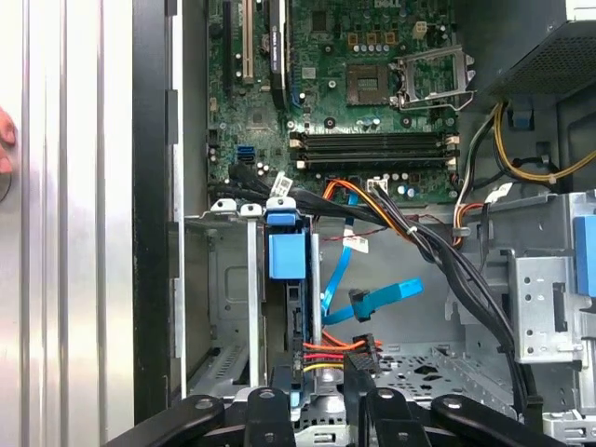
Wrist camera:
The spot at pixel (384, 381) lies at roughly 0.301 meters from the camera.
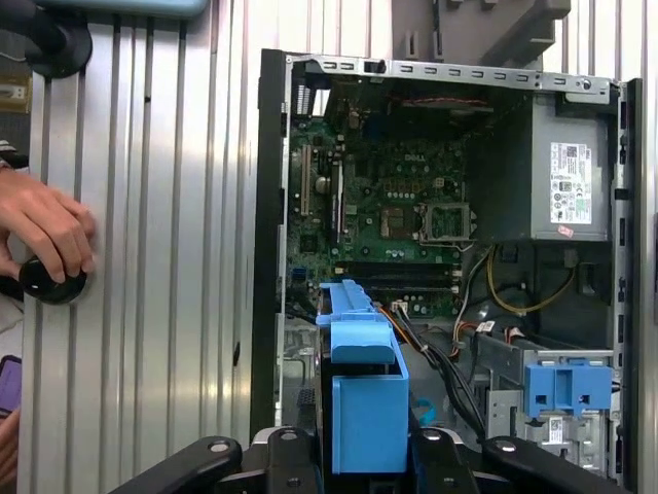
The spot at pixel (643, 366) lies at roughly 0.376 meters from the camera.
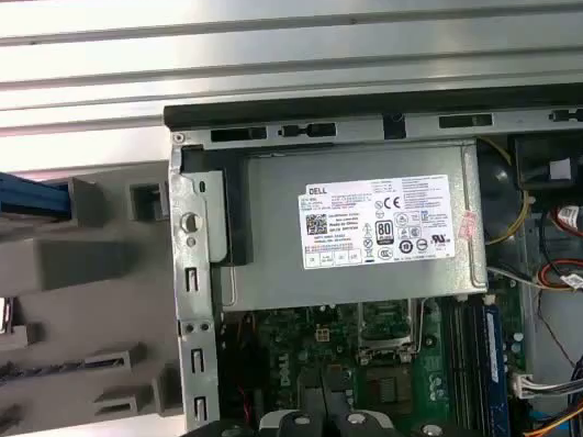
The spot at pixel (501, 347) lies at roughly 0.330 meters from the camera.
